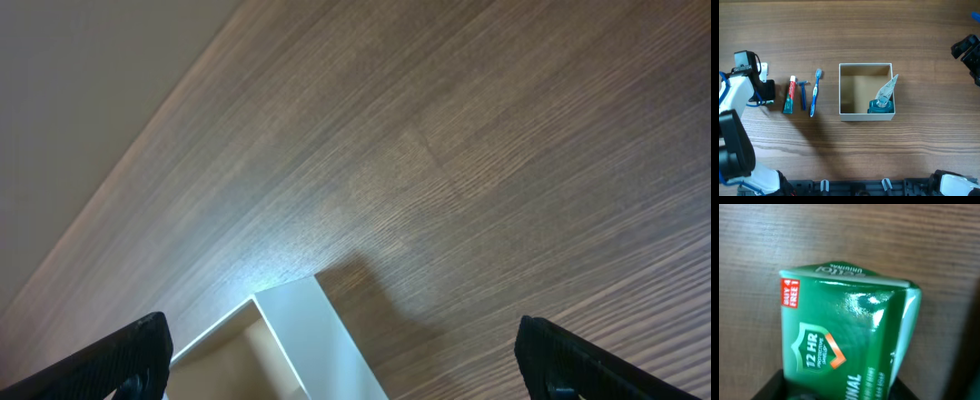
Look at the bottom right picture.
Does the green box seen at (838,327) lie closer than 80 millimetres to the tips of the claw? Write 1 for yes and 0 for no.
1
